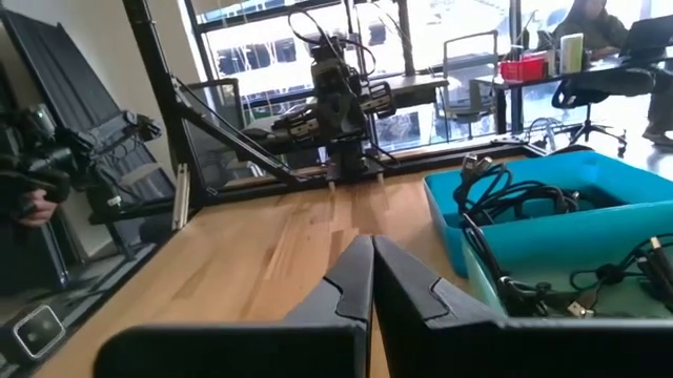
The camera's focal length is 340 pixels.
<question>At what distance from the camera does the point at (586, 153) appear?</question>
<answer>50.0 cm.</answer>
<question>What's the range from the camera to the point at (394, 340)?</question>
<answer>7.8 cm.</answer>
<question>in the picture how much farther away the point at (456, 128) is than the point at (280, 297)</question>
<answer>284.9 cm.</answer>
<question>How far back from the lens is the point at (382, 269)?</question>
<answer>8.6 cm.</answer>
